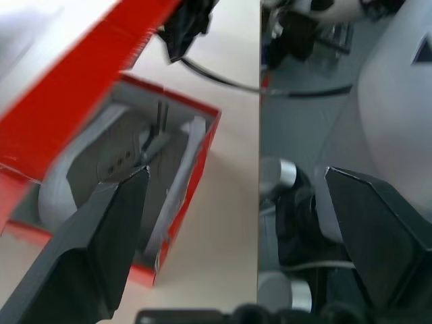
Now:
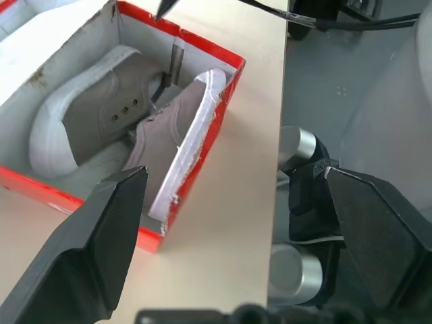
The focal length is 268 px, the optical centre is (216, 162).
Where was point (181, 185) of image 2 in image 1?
[171, 223]
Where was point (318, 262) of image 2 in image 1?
[307, 286]
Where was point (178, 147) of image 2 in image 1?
[167, 191]
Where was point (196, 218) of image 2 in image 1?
[187, 252]
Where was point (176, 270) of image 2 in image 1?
[171, 302]
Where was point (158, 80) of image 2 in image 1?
[147, 132]
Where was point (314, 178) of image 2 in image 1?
[295, 206]
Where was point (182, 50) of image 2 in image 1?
[167, 104]
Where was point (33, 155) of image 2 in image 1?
[41, 207]
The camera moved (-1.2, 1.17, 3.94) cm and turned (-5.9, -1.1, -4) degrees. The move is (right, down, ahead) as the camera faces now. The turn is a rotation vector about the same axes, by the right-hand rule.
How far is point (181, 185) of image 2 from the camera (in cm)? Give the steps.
Same point in image 1: (171, 223)
Lens distortion: small
With the camera's turn undone = (171, 223) rotated by (5.9, 1.1, 4) degrees = (174, 191)
Parallax in x = 174 − 181 = -7 px, too small to triangulate
Depth by eye ≈ 20.4 cm
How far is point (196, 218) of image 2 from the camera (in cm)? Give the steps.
Same point in image 1: (187, 252)
Lens distortion: small
With the camera's turn undone = (187, 252) rotated by (5.9, 1.1, 4) degrees = (188, 220)
Parallax in x = 188 − 196 = -8 px, too small to triangulate
Depth by eye ≈ 26.5 cm
